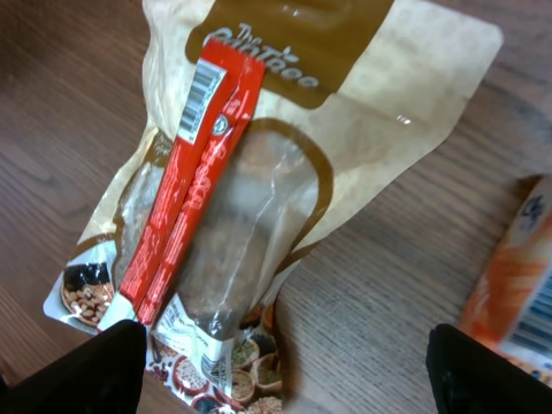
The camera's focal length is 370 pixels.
Of point (372,357) and point (309,104), is the latter farther from the camera? Write 1 for yes and 0 for no. Answer: 0
Of point (301,204) and point (128,73), is the latter farther from the camera? Write 1 for yes and 0 for no. Answer: 1
Of point (59,63) and point (478,360), is the latter farther from the camera? Write 1 for yes and 0 for no. Answer: 0
How far from point (59,63) is point (309,104) (inches)? Roughly is fine. Answer: 8in
Compute the depth of point (135,145) in camera coordinates. (Unit: inches) Roughly is fine. Answer: About 9in from the camera.
Can you estimate how far point (478,360) is from point (301,204) (inches)? Roughly is fine. Answer: Best guess: 4in.
Not the pixel distance, the real one: how far is point (372,357) from point (128,73) (inches)? Roughly is fine. Answer: Straight line: 8in.
